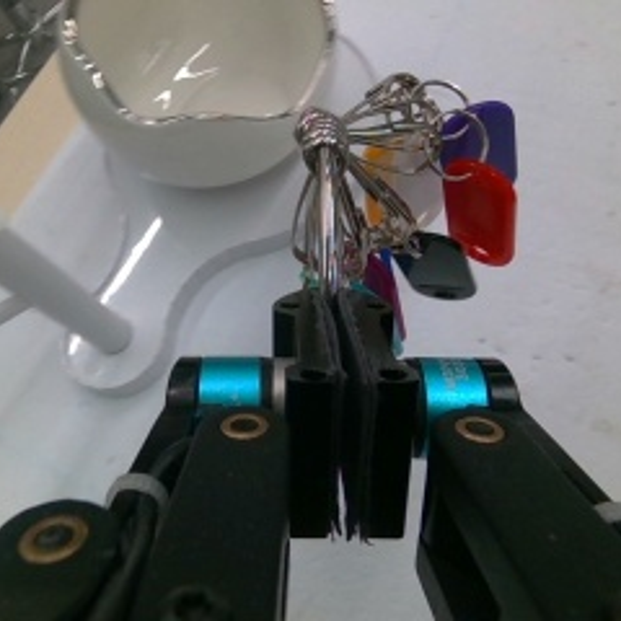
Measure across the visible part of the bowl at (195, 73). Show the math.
Real size ≈ 11.3 cm
Edge pixels: (71, 93), (319, 93)
Apparent size = 319 - 71 = 248 px
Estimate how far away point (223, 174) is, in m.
0.273
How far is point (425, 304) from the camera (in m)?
0.278
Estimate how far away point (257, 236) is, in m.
0.297
